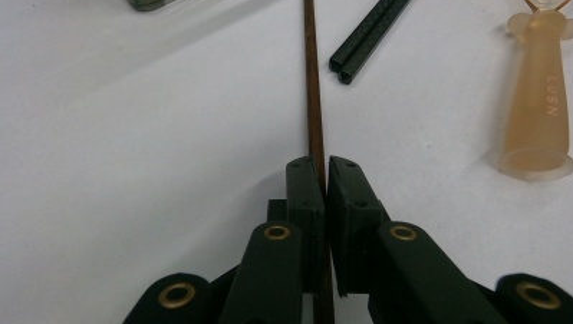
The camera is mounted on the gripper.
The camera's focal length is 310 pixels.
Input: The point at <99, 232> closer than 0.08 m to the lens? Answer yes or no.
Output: No.
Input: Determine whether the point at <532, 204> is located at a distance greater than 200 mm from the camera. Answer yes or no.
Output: No.
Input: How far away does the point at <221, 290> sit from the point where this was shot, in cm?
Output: 6.3 cm.
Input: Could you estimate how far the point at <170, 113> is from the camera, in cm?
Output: 13.3 cm.
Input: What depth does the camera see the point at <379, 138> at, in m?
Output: 0.125 m.
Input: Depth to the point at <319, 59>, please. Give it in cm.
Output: 14.2 cm.
